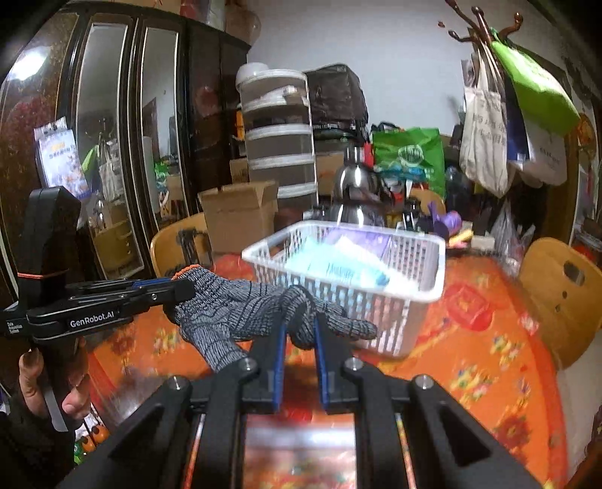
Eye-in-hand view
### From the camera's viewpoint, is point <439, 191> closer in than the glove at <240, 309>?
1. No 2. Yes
1.

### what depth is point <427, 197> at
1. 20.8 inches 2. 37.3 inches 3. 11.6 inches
2.

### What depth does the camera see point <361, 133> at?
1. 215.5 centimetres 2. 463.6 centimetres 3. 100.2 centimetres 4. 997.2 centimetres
3.

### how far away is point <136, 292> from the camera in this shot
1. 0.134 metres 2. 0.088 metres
1.

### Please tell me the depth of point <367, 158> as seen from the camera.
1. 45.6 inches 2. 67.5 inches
1.

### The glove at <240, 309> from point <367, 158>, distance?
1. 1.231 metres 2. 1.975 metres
1.

